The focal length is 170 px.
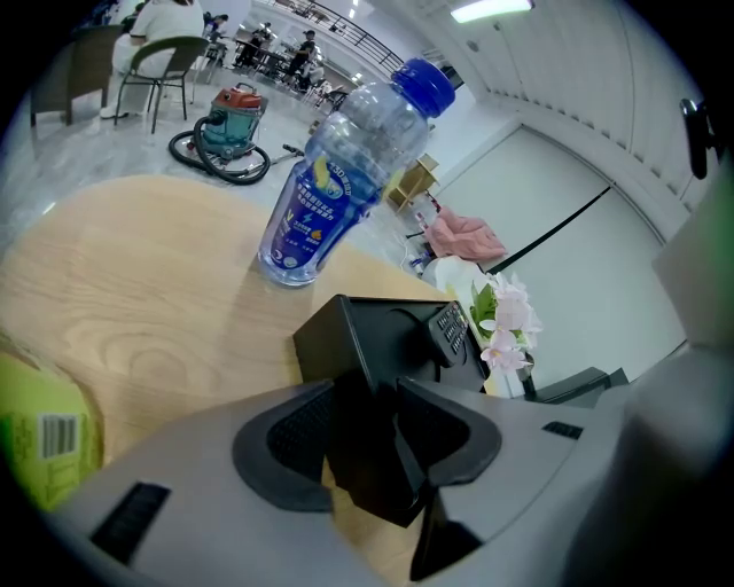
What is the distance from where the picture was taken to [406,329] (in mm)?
142

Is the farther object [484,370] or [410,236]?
[410,236]

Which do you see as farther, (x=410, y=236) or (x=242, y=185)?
(x=410, y=236)

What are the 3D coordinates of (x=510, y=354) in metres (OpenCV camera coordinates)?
(0.238, 0.097, 0.224)

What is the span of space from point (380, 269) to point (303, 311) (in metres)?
0.175

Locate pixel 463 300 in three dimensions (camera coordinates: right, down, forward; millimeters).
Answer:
(960, 55, 1540)

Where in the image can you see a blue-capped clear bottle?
(345, 173)

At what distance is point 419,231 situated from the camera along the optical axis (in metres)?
2.313

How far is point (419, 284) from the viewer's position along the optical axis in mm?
396

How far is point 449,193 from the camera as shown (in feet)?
8.037

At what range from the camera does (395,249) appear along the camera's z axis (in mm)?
1606

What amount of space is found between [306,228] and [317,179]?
0.037 meters

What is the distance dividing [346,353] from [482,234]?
92.67 inches

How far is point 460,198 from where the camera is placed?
7.471 ft

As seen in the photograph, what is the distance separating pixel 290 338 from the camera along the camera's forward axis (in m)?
0.151

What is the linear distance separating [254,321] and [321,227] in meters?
0.099

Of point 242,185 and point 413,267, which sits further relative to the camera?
point 413,267

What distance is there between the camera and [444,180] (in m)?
2.428
